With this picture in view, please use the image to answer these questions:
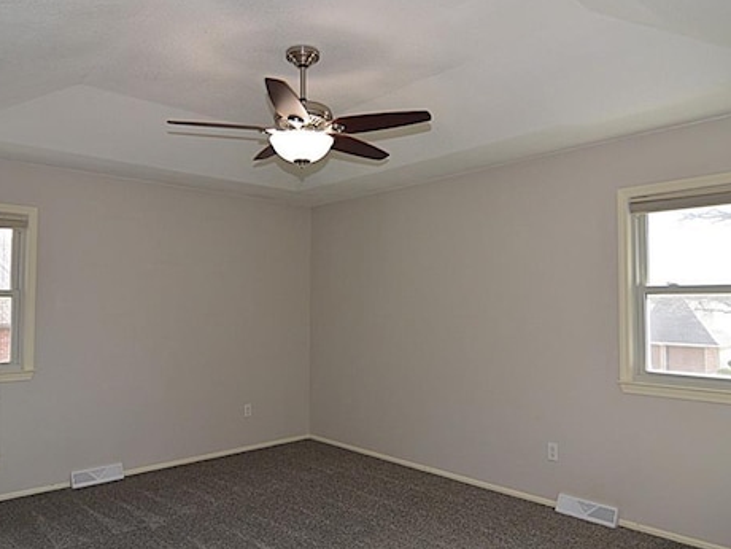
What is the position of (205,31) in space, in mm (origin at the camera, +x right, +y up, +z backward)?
(-770, 1169, -2867)

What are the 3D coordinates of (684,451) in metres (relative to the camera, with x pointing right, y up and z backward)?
(1.93, -1.07, -3.65)

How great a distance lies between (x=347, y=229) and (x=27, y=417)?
3.22 m

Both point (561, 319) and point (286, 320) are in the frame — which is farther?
point (286, 320)

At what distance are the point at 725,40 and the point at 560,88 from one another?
892 millimetres

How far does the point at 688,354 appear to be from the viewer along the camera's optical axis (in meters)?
3.74

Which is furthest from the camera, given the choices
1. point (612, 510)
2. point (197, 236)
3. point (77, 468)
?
point (197, 236)

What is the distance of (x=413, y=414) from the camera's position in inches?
208

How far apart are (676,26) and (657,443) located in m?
2.45

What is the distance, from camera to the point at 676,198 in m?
3.72

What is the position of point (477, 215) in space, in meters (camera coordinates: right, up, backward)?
(0.90, 0.47, -4.85)

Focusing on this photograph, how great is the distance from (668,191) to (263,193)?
3484 millimetres

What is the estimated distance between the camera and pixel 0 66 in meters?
2.97

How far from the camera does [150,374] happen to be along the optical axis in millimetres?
5132

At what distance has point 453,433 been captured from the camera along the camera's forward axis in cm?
495

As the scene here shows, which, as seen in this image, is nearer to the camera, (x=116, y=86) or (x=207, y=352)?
(x=116, y=86)

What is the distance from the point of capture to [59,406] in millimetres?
4601

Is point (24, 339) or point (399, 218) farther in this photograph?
point (399, 218)

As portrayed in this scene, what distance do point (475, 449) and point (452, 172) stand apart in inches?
88.5

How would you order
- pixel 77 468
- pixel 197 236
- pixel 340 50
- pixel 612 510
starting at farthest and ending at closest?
pixel 197 236 > pixel 77 468 > pixel 612 510 > pixel 340 50

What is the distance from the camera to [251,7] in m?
2.62

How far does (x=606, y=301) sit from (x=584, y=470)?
1.17 meters

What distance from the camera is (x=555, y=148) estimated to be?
14.0 feet
